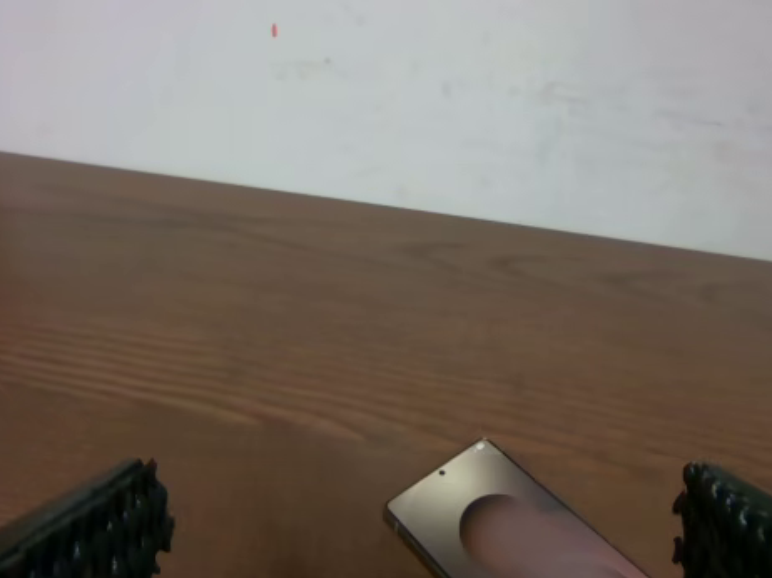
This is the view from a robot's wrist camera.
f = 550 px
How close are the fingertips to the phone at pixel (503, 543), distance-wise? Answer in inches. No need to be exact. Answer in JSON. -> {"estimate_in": 7}
